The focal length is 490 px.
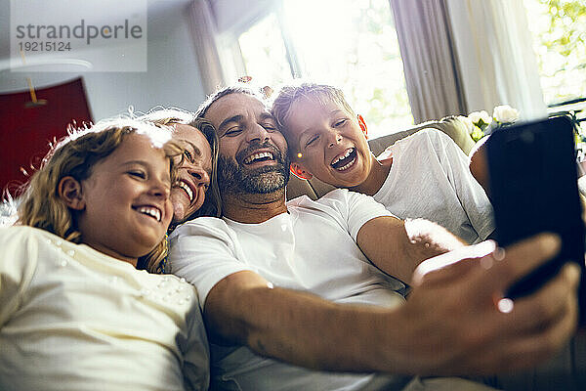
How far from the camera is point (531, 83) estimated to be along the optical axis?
2.93m

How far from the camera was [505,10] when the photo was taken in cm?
291

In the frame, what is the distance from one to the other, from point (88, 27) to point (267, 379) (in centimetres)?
568

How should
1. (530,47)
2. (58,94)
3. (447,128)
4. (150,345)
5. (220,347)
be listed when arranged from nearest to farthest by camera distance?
(150,345), (220,347), (447,128), (530,47), (58,94)

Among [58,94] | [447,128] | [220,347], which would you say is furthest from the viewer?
[58,94]

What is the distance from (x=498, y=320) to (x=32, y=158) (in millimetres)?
5777

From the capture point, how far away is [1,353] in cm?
54

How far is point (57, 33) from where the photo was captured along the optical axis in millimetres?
5281

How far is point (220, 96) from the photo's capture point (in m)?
1.18

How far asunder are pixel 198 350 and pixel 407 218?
24.4 inches

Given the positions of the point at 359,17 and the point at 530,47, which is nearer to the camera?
the point at 530,47

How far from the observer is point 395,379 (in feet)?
2.33

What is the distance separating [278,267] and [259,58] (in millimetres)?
4926

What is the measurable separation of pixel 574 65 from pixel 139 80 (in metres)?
5.16

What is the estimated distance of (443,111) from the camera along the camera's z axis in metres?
3.43

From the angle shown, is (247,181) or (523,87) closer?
(247,181)

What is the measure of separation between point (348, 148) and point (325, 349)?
71 cm

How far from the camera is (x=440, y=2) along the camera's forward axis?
323 centimetres

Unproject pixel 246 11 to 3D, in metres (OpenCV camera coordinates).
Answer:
(-0.48, -1.92, 5.09)

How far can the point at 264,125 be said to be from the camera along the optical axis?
109 centimetres

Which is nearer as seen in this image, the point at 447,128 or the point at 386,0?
the point at 447,128

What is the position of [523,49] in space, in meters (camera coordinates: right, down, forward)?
(1.38, -0.88, 2.92)

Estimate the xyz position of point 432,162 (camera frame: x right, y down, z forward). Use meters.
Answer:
(0.35, -0.08, 1.21)
